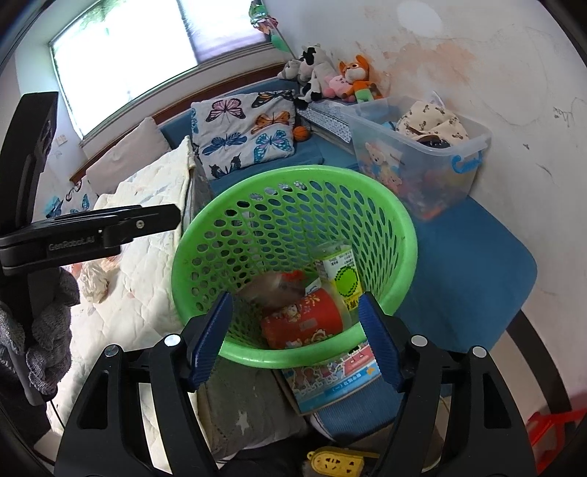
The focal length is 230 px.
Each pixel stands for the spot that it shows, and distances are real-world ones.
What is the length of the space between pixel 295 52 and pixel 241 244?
1515mm

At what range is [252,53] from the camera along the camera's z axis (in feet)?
4.725

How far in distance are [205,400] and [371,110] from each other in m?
0.890

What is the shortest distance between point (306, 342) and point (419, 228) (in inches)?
18.39

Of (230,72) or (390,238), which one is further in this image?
(230,72)

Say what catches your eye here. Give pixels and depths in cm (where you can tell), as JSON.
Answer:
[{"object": "yellow power strip", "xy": [336, 464]}, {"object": "picture book", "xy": [338, 378], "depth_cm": 32.1}]

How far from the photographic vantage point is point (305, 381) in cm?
32.8

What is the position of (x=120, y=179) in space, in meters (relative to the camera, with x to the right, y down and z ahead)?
(-1.020, -0.333, 0.993)

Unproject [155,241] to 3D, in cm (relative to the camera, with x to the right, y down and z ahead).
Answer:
(-21.0, 0.7, 29.4)

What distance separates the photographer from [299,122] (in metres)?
1.177

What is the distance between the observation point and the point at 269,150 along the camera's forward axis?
103.6cm

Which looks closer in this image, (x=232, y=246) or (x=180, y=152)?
(x=232, y=246)

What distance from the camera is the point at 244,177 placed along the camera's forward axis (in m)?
0.998

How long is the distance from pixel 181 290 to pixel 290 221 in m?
0.213

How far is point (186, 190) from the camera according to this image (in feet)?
1.274

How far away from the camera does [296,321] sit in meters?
0.285

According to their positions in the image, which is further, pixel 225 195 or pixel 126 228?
pixel 225 195

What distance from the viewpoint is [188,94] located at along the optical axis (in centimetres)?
147.8
